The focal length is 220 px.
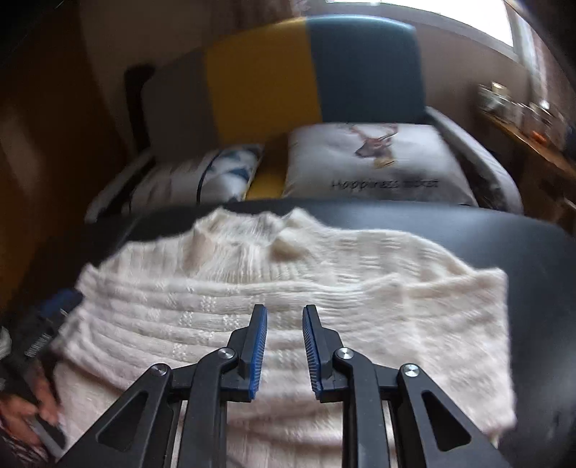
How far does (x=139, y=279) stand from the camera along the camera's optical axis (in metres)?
0.22

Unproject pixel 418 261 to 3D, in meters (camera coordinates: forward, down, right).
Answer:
(0.168, 0.009, 0.119)

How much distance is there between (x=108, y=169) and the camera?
1012 millimetres

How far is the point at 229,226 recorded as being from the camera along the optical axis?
0.25 m

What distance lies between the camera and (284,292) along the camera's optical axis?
0.599 ft

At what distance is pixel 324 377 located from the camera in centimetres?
7.0

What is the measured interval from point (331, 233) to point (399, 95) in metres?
0.63

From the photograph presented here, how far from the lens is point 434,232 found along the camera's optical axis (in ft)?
0.68

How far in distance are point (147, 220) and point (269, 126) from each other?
1.714 feet

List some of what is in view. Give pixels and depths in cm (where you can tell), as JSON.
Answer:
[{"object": "sofa", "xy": [364, 64]}, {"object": "cream knitted sweater", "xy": [288, 309], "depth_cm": 17.1}, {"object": "black padded tabletop", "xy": [532, 252]}]

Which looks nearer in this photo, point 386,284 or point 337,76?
point 386,284

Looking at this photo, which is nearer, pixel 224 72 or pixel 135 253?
pixel 135 253

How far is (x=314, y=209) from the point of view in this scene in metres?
0.27

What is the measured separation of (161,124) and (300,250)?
900mm

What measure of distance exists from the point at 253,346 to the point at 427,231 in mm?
222

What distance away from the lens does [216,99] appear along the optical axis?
0.62 metres

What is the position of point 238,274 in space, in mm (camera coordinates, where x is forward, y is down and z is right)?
(208, 22, -43)
